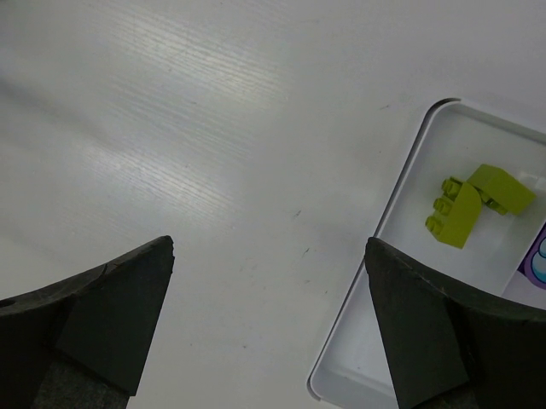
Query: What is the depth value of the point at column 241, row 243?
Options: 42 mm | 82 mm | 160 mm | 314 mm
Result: 314 mm
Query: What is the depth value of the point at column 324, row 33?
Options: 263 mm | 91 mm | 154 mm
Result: 263 mm
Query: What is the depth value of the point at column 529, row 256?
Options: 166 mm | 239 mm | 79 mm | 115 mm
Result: 239 mm
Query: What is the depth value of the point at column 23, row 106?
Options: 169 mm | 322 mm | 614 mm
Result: 322 mm
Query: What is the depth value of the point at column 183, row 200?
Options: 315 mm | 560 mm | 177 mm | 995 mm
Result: 315 mm
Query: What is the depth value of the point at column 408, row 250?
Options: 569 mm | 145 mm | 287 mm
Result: 287 mm
